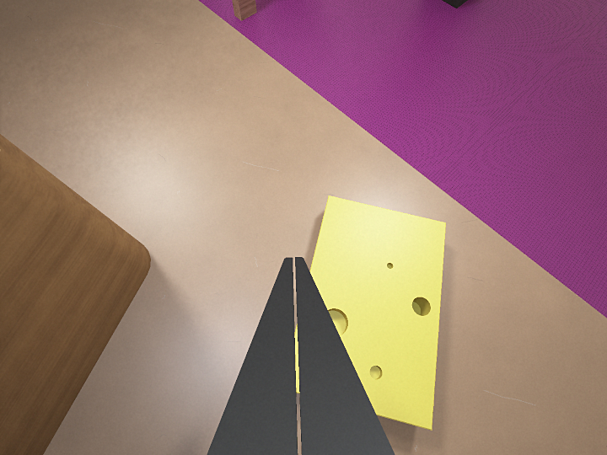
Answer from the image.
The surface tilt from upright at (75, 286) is 0°.
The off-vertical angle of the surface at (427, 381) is 90°.
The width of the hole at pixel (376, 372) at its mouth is 0.007 m.
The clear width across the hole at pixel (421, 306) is 0.011 m.
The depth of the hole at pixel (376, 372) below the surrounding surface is 0.005 m.
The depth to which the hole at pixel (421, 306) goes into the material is 0.016 m.
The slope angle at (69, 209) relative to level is 90°.
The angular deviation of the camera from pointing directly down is 23°.
